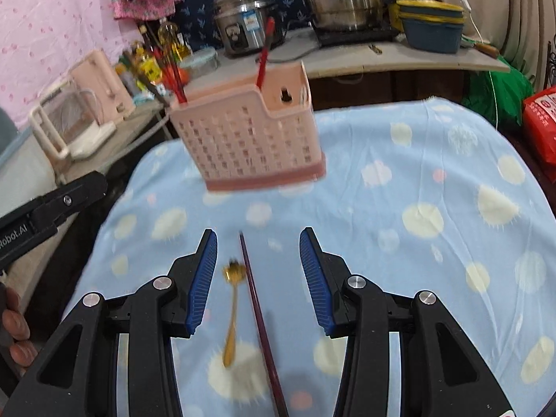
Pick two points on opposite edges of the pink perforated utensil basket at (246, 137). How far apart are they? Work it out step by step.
Real span ~ 15.6 cm
Edge pixels: (234, 79), (259, 188)
Span in the image = sqrt((259 - 234)**2 + (188 - 79)**2) = 112 px
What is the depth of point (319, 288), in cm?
8.2
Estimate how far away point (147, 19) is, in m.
0.931
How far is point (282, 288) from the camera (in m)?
0.229
